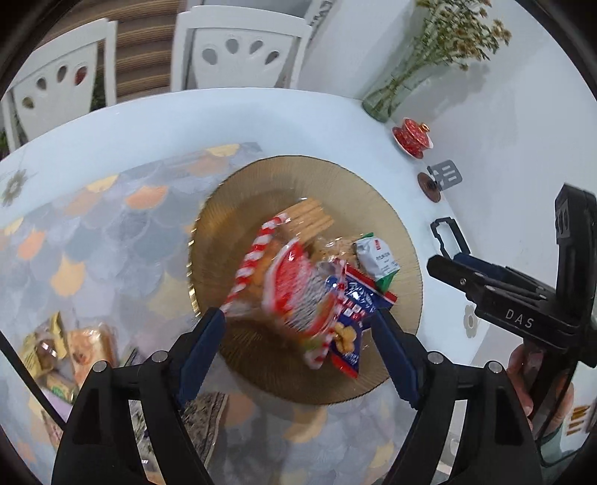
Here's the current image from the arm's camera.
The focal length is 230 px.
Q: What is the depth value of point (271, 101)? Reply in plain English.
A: Estimated at 0.414 m.
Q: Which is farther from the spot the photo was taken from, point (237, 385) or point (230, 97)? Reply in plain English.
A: Point (230, 97) is more distant.
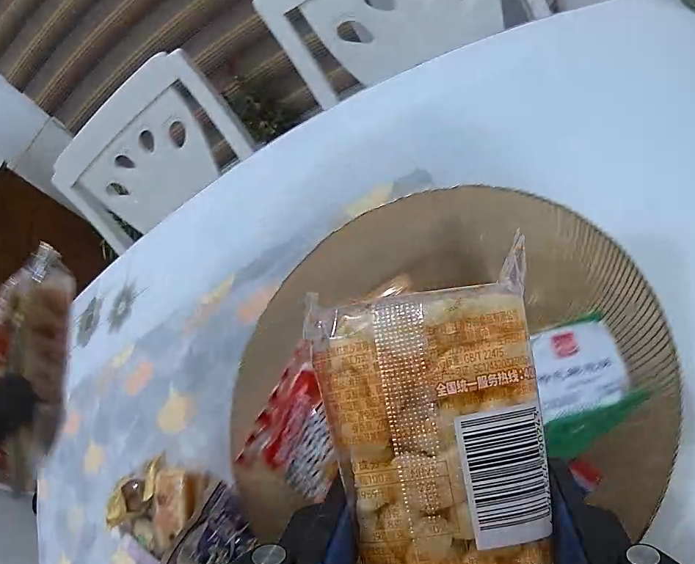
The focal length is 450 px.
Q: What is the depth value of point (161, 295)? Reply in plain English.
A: Estimated at 0.566 m.
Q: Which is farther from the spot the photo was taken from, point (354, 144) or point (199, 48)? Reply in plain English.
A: Point (199, 48) is more distant.
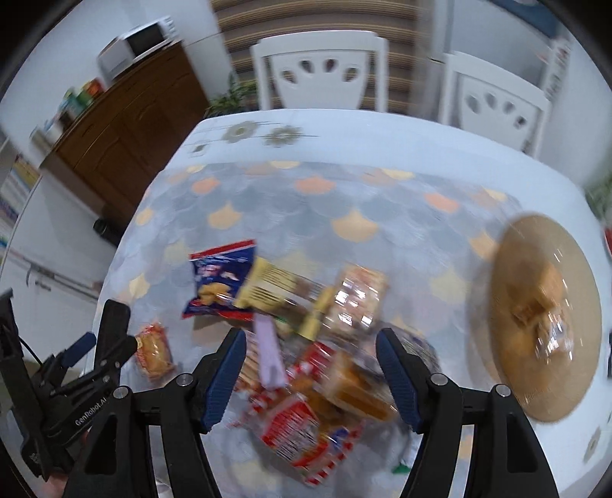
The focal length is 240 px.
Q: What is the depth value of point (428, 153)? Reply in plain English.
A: Estimated at 0.355 m.
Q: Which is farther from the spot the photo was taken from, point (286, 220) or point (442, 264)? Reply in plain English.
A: Point (286, 220) is more distant.
